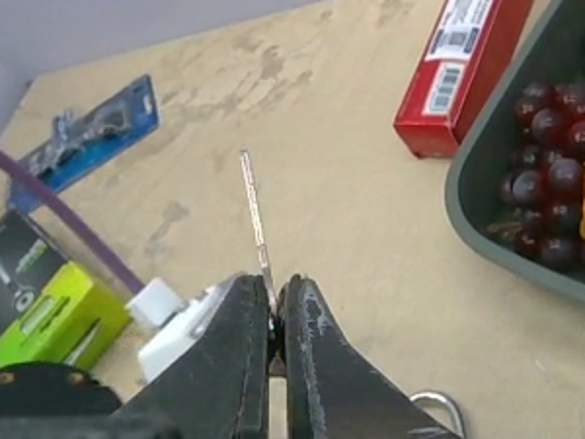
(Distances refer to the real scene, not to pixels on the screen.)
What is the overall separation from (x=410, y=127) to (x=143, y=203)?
0.282 metres

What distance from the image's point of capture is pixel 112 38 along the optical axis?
0.888 m

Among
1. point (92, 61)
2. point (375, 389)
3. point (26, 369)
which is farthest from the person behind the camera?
point (92, 61)

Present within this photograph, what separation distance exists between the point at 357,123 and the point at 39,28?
48.2 centimetres

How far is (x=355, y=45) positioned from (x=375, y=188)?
6.79 inches

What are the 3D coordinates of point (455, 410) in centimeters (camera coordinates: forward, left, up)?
(43.6, -9.2, -10.8)

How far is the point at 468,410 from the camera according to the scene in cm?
43.5

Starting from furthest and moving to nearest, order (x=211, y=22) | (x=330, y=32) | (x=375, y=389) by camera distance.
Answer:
(x=211, y=22), (x=330, y=32), (x=375, y=389)

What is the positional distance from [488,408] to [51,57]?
729mm

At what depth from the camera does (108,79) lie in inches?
34.82

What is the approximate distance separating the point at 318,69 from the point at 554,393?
1.232 feet

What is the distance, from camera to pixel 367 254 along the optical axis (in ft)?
1.764

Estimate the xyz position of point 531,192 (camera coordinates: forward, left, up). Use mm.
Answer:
(415, -129, 15)

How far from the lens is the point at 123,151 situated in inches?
30.51

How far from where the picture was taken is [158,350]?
1.126 feet

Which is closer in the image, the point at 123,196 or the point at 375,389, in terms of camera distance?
the point at 375,389

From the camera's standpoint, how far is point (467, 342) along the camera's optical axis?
45.9 centimetres

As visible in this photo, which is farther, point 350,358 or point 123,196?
point 123,196

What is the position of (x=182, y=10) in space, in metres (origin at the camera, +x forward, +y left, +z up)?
(0.818, 0.118, 0.224)

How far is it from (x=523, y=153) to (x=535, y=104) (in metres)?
0.029

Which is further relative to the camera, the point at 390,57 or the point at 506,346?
the point at 390,57

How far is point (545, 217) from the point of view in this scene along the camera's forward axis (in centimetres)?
42.2

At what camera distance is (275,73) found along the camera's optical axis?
720 millimetres
